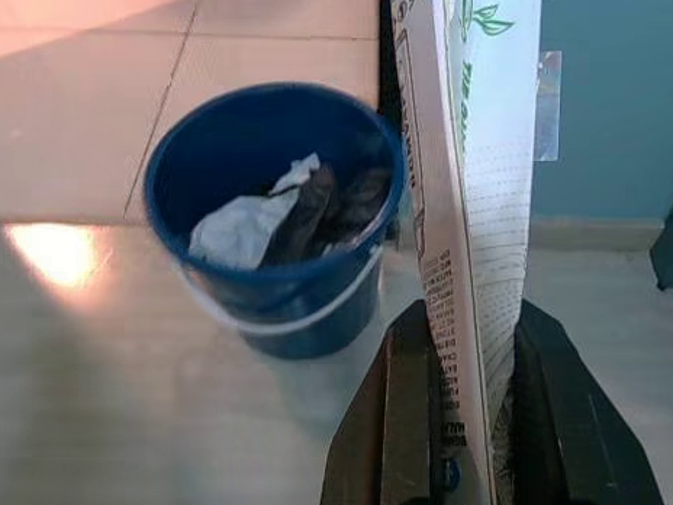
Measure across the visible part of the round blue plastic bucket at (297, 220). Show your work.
Real size ≈ 25.6 cm
Opposite edges: (144, 186), (381, 240)
Size in pixels = √((381 - 144)² + (240 - 186)²) = 243 px
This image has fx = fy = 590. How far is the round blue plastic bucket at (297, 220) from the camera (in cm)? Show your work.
Depth = focal length × real size / size in pixels = 590 × 25.6 / 243 = 62.2 cm
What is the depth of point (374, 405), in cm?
7.5
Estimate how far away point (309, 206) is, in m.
0.717
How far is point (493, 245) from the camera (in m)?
0.084
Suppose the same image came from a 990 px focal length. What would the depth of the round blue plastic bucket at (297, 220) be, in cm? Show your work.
Depth = focal length × real size / size in pixels = 990 × 25.6 / 243 = 104.3 cm
